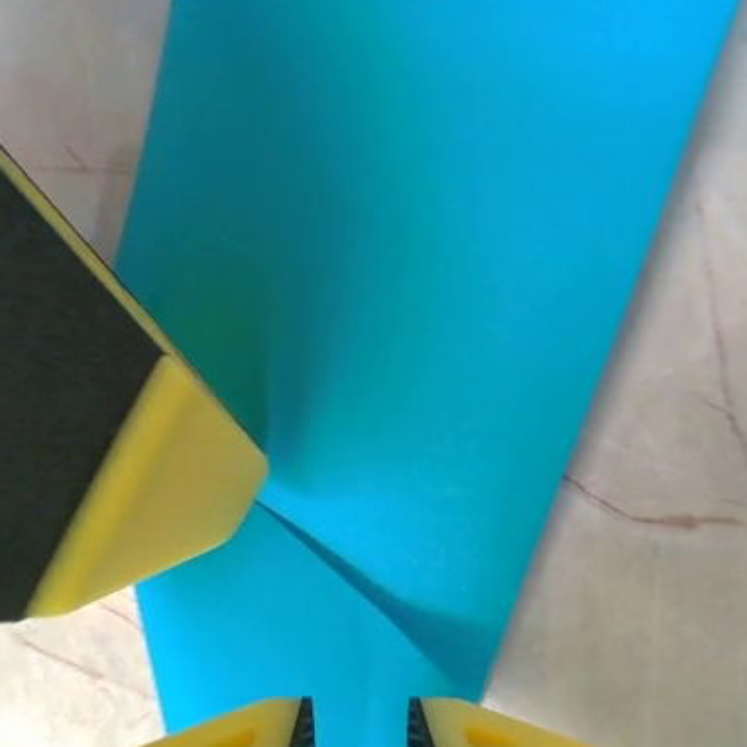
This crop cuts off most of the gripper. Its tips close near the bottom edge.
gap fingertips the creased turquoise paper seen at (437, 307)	6.3 centimeters
